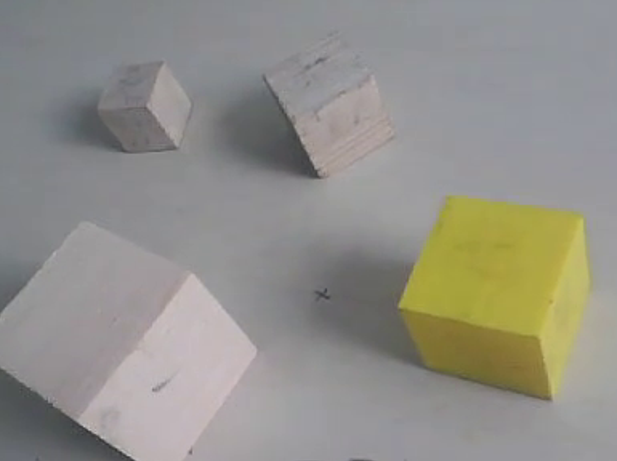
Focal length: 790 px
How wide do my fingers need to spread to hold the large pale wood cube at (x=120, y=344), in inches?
4.4in
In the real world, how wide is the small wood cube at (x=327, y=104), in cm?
5.1cm
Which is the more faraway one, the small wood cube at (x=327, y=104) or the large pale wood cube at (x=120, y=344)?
the small wood cube
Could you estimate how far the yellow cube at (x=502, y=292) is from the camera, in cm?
31.5cm
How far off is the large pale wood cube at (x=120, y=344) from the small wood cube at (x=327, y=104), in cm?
17.2cm
